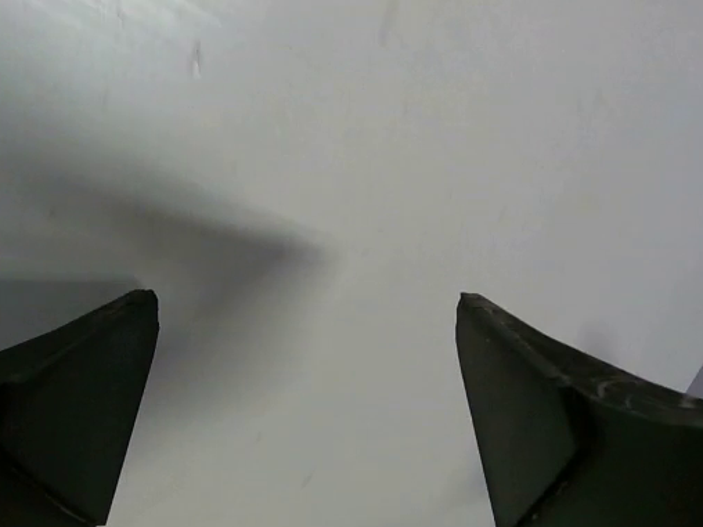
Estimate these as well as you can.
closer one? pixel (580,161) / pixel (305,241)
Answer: Pixel (305,241)
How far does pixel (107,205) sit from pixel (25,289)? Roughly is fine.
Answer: 1in
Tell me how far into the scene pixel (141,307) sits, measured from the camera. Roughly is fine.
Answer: 5in
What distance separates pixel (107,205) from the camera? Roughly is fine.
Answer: 5in
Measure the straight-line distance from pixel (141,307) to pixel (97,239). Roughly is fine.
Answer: 1in
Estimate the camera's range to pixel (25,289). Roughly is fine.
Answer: 5in
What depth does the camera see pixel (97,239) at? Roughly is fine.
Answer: 5in
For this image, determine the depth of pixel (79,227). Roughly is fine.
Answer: 5in
